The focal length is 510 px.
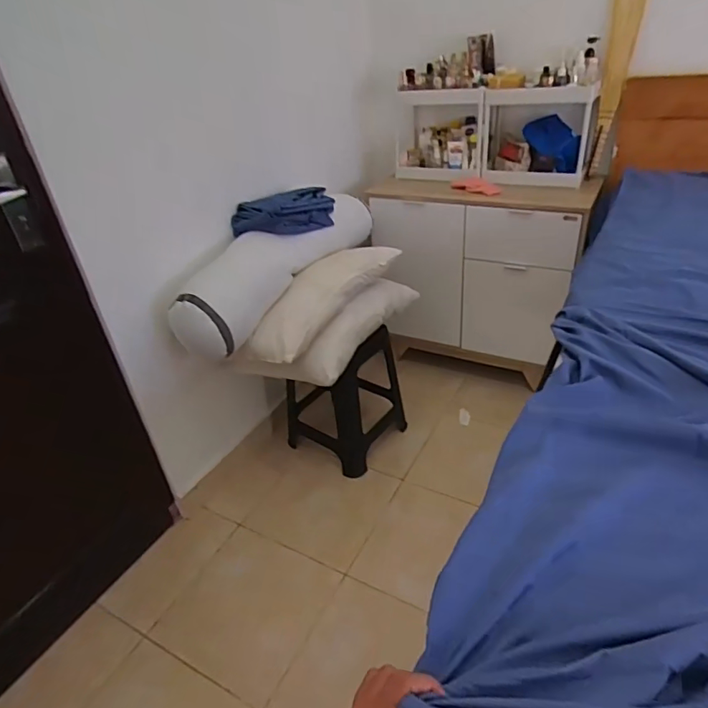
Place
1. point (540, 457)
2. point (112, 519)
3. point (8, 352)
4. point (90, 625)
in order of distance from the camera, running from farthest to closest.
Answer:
point (112, 519) → point (90, 625) → point (8, 352) → point (540, 457)

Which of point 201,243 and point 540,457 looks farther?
point 201,243

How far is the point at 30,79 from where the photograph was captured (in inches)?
37.04

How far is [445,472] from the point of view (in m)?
1.617

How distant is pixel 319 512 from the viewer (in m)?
1.547

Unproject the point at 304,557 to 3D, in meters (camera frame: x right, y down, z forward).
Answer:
(-0.140, 0.574, 1.427)

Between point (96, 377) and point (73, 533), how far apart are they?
42.0 cm

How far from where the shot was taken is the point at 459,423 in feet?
5.751

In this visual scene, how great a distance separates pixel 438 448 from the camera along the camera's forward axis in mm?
1686

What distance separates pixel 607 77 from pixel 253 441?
62.36 inches

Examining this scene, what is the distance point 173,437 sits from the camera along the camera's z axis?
1.482m

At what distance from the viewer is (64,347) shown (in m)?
1.208

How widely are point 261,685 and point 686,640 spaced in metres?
1.074

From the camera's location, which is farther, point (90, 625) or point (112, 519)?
point (112, 519)

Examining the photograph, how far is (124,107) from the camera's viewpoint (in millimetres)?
1096

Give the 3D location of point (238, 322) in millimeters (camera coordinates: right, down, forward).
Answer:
(-310, -84, 1358)

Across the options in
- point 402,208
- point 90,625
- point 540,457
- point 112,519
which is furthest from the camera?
point 402,208

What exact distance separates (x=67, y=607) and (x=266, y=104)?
4.798ft

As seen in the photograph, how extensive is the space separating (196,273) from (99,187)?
336 millimetres

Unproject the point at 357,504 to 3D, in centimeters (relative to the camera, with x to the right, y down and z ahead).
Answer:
(1.2, 45.9, 154.2)

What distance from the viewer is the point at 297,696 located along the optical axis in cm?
115.2

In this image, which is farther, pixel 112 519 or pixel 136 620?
pixel 112 519

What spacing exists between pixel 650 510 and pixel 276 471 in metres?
1.257
